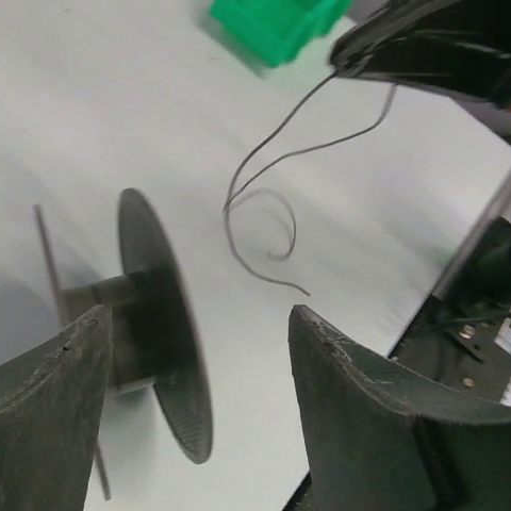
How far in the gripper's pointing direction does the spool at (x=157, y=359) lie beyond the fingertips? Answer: 5.8 cm
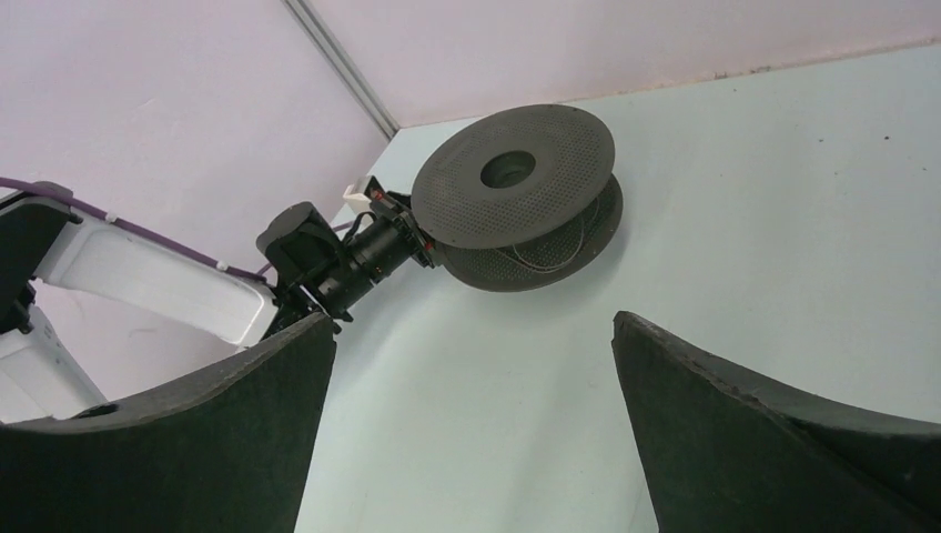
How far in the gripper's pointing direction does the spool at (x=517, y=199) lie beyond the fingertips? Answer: 23.2 cm
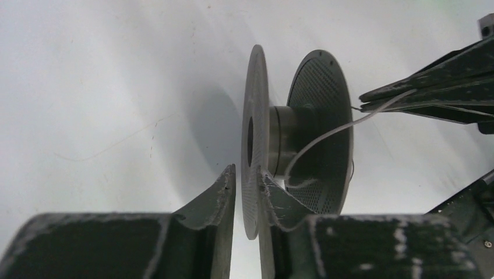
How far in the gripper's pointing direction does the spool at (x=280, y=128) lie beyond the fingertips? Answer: 8.3 cm
